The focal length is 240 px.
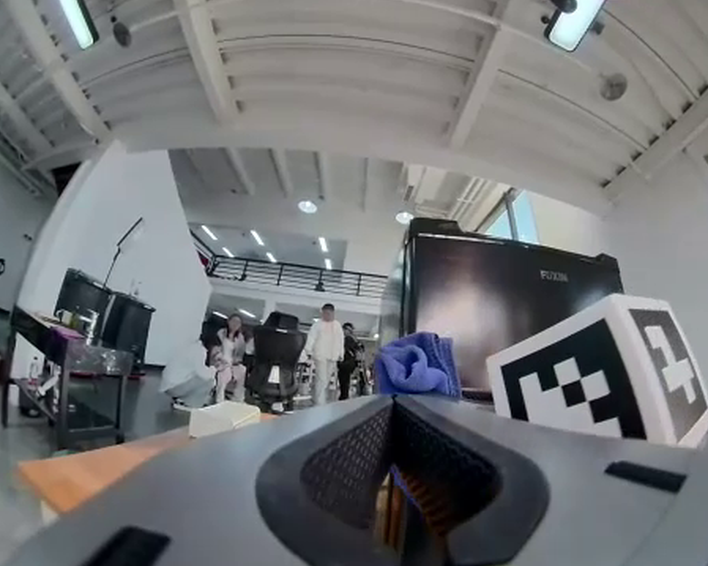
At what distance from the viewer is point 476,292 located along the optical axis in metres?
0.268

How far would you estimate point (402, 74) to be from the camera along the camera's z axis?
1371 mm

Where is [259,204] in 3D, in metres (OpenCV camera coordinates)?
(-2.313, -1.879, 5.529)

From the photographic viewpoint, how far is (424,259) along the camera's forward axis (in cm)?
28.7

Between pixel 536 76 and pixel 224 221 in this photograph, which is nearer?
pixel 536 76

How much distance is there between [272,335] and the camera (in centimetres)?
221.8

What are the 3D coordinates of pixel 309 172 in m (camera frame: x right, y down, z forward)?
(-0.940, -2.235, 4.621)

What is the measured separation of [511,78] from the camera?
1.133 meters

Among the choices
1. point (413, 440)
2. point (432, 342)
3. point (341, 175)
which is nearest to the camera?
point (413, 440)

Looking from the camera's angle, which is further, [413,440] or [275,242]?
[275,242]

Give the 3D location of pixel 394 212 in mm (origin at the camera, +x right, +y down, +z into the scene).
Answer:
(1011, -1810, 5819)

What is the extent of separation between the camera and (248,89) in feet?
5.195

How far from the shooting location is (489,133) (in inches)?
65.02

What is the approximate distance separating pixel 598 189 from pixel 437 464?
3.224 meters

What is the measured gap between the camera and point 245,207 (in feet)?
18.008

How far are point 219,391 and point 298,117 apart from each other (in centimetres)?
298.9

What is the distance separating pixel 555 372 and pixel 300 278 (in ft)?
19.467

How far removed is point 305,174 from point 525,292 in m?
5.095

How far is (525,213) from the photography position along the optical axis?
3694mm

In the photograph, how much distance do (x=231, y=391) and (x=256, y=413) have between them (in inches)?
101.31

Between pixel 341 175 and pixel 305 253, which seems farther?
pixel 305 253

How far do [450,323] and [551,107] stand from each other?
2.269 metres

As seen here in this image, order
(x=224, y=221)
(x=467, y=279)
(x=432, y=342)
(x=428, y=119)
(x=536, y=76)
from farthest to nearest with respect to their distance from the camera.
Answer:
1. (x=224, y=221)
2. (x=428, y=119)
3. (x=536, y=76)
4. (x=467, y=279)
5. (x=432, y=342)
